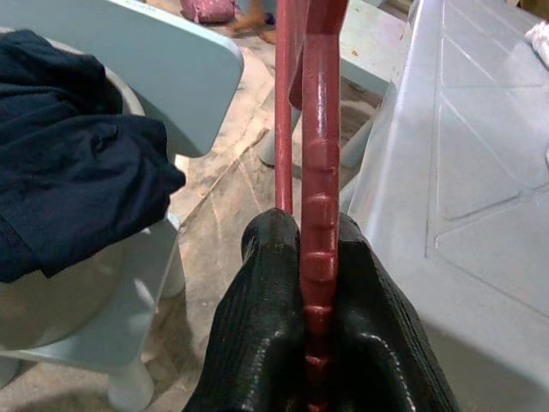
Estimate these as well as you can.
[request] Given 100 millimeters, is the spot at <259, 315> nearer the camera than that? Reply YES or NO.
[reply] YES.
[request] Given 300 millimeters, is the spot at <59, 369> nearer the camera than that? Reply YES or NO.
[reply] NO.
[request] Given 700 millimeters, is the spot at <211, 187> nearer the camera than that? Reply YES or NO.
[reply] NO.
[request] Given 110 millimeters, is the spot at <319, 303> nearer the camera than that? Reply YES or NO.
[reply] YES.
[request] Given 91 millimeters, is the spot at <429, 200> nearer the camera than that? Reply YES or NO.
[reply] NO.
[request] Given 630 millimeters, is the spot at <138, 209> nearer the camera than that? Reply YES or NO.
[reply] YES.
